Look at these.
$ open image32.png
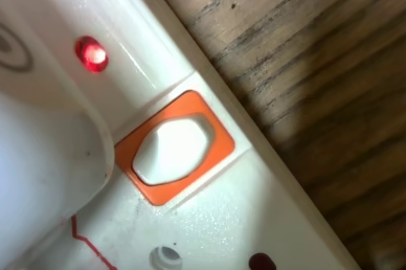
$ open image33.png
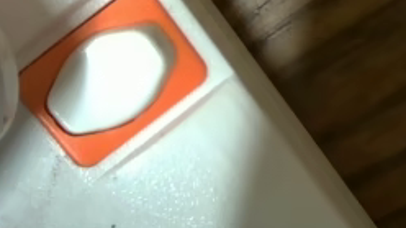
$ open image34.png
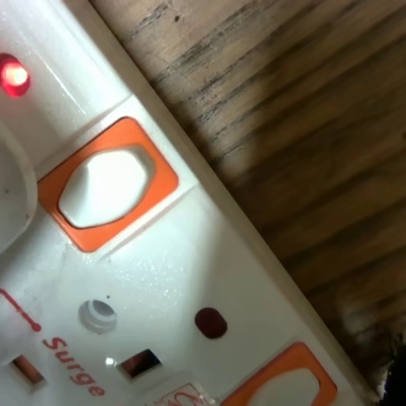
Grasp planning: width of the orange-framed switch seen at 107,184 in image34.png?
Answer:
15 mm
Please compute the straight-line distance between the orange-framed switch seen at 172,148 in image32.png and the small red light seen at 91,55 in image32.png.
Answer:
23 mm
